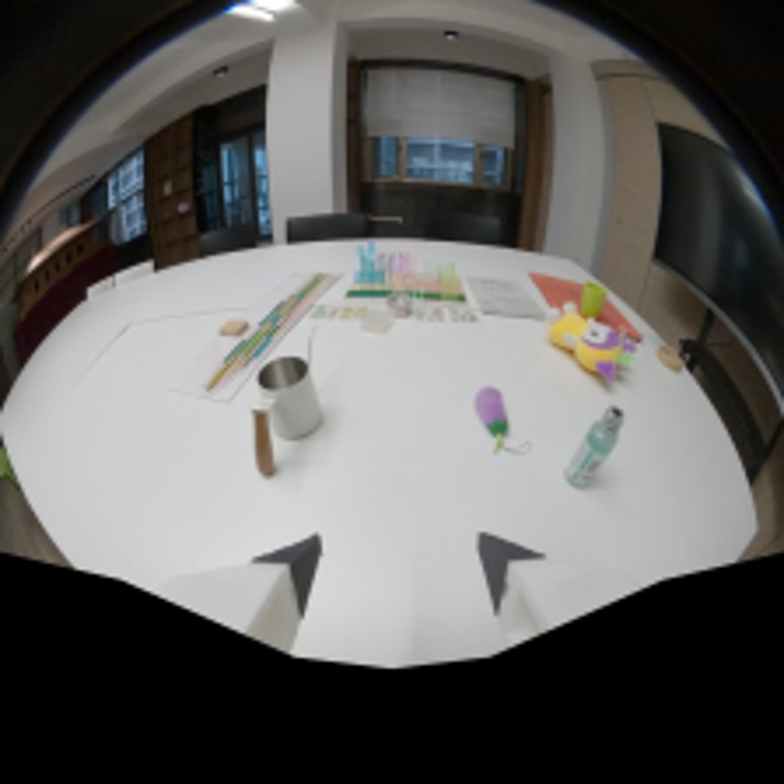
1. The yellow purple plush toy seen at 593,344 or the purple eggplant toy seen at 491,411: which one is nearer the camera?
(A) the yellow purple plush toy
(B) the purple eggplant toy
(B) the purple eggplant toy
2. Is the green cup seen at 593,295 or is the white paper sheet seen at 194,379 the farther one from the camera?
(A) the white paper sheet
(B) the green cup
(B) the green cup
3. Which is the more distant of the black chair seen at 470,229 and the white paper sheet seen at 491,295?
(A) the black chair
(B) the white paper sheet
(A) the black chair
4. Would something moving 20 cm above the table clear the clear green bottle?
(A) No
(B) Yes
(B) Yes
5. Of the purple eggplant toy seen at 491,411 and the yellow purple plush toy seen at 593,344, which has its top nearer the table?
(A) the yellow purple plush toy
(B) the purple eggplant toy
(B) the purple eggplant toy
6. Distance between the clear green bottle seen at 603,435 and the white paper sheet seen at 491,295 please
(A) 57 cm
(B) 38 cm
(A) 57 cm
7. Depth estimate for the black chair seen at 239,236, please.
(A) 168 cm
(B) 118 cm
(A) 168 cm
